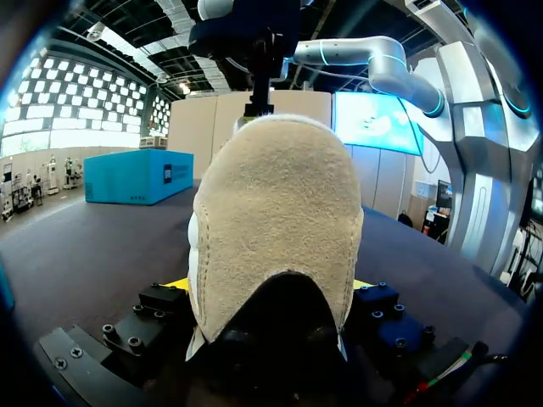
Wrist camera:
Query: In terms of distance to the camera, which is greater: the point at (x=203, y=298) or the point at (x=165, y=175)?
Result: point at (x=165, y=175)
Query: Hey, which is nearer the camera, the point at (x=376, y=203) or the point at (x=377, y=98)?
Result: point at (x=377, y=98)
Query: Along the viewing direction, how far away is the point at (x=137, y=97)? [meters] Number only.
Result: 3.87
